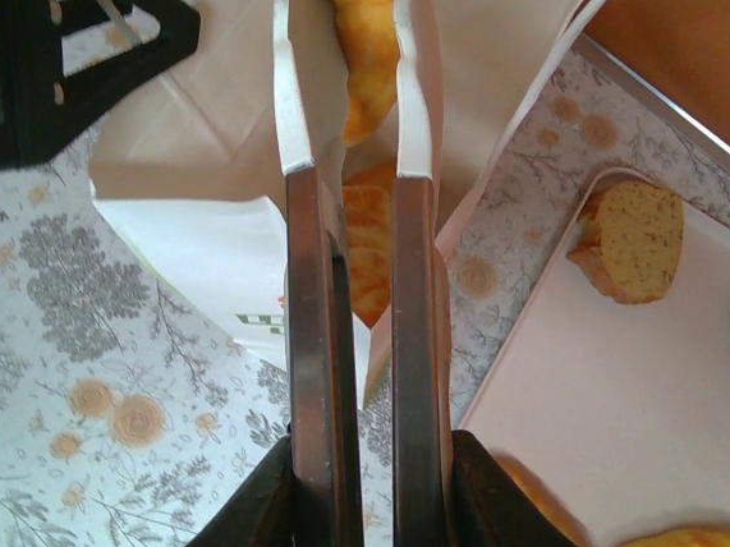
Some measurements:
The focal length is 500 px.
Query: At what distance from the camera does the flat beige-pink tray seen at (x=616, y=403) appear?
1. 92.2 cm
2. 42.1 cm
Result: 2.
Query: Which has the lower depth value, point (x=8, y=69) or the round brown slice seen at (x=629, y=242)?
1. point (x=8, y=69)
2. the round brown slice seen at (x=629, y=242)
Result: 1.
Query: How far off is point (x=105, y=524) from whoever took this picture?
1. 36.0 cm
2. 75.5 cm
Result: 1.
